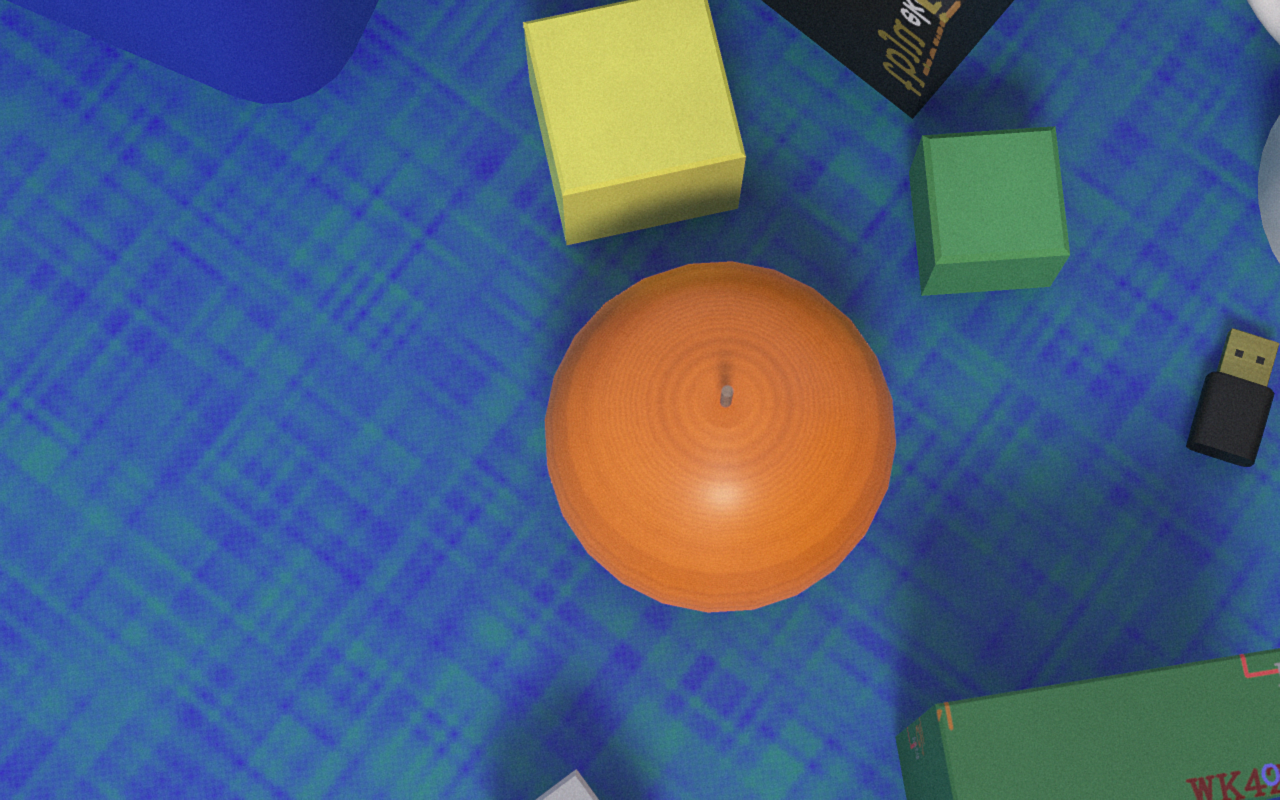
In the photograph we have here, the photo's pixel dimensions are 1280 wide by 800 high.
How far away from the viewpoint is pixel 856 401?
54.6cm

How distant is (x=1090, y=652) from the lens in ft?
1.959

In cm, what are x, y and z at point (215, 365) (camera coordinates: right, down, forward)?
(-10.3, -0.8, 61.1)

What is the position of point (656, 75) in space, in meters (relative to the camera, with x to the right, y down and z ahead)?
(0.004, -0.075, 0.582)

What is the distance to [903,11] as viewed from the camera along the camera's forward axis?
572 mm

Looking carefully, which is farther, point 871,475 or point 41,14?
point 41,14

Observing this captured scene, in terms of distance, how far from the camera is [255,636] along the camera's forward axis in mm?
597

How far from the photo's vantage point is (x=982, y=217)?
58.7 centimetres

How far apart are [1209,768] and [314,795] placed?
207mm

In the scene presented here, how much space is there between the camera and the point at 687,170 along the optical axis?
0.579m

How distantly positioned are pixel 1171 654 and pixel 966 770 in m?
0.106

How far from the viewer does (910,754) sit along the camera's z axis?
1.864 feet

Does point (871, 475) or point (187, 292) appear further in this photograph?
point (187, 292)

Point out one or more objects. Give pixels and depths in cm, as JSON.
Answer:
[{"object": "cube", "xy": [988, 210], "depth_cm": 58.8}]

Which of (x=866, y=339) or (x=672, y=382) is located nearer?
(x=672, y=382)

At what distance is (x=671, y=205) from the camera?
604 mm

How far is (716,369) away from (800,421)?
21mm

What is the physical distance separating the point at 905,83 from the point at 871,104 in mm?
20
